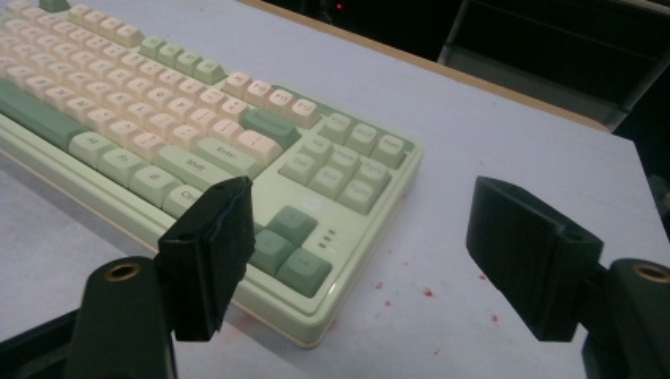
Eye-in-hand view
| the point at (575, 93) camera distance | 57.3 inches |
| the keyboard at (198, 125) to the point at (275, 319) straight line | 5.2 inches |
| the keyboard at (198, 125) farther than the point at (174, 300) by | 5.7 inches |
